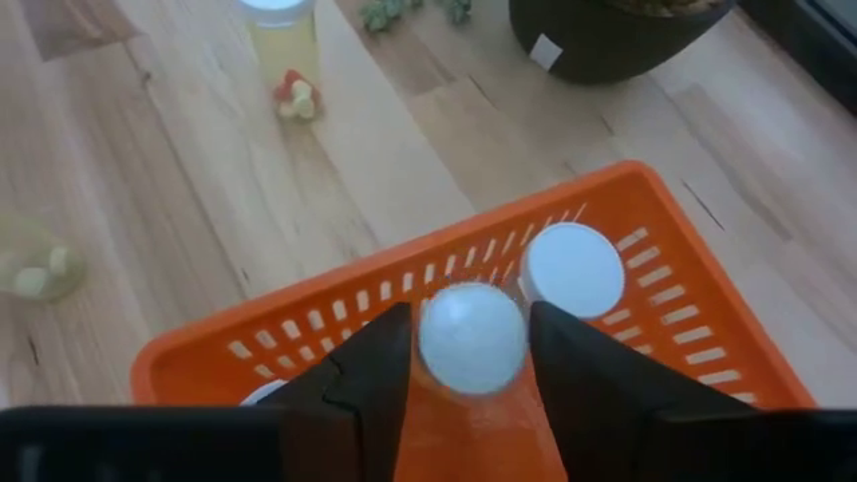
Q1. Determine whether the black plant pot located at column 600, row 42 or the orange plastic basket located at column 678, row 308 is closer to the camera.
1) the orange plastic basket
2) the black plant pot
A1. 1

